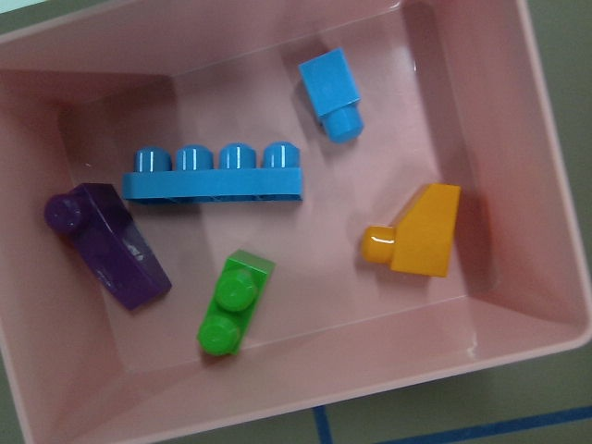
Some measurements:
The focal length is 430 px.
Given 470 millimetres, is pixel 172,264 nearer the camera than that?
Yes.
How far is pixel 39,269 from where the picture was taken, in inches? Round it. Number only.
11
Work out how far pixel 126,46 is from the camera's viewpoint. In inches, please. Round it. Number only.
11
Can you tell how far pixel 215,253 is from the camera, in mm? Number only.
346
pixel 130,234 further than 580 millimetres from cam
No.
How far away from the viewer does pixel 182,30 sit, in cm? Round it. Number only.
28
